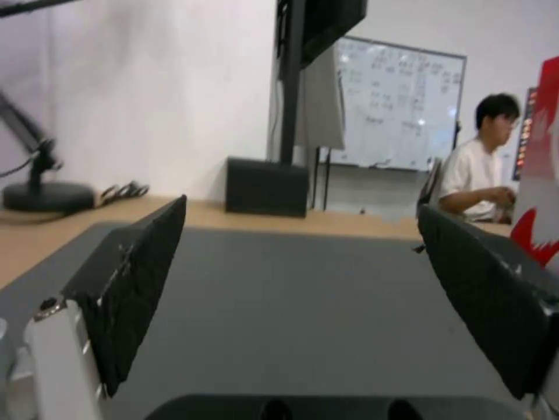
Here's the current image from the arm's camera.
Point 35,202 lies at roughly 0.523 metres from the camera.
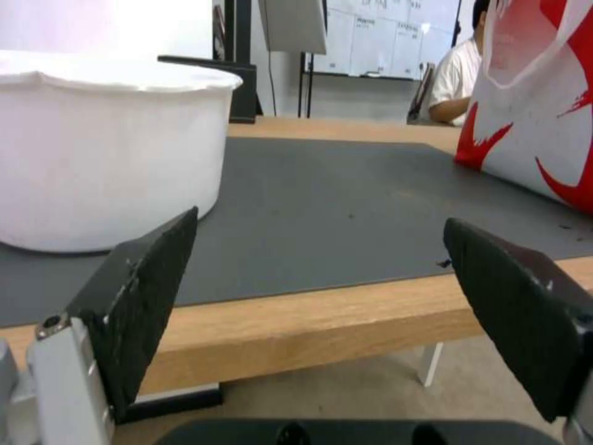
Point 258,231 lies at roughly 0.294 metres from the camera.
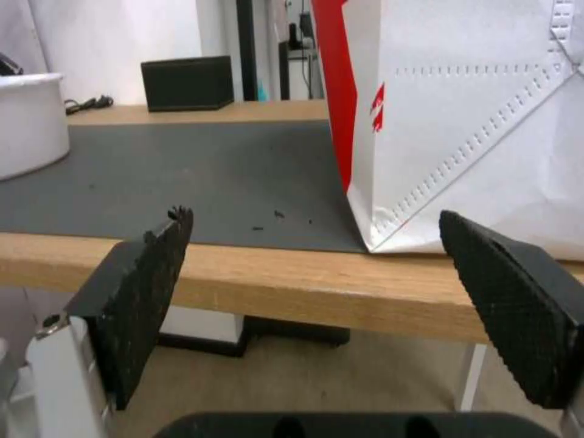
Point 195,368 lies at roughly 1.225 metres from the camera.
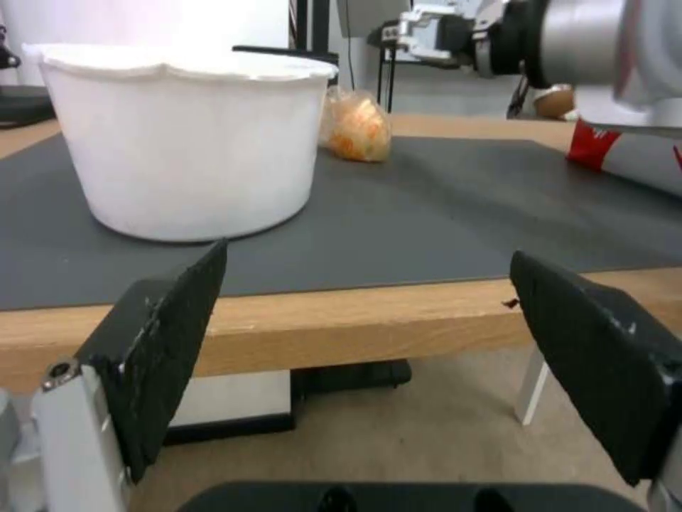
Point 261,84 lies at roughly 0.238 metres from the camera.
